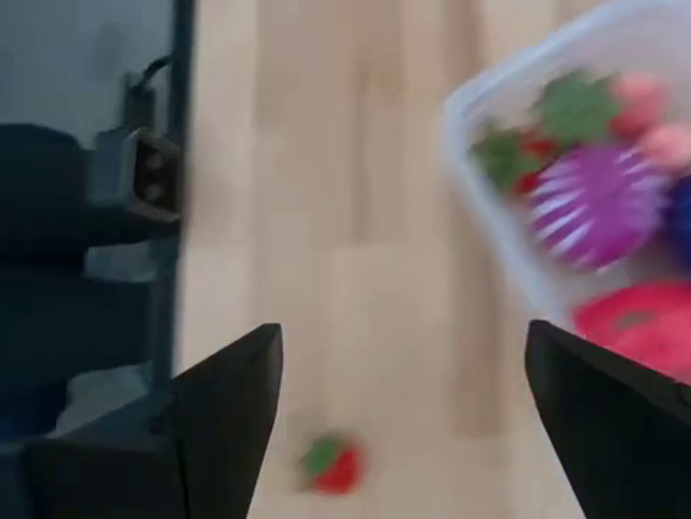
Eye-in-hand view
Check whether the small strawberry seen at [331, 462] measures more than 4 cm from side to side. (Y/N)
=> N
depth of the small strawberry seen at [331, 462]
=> about 22.2 cm
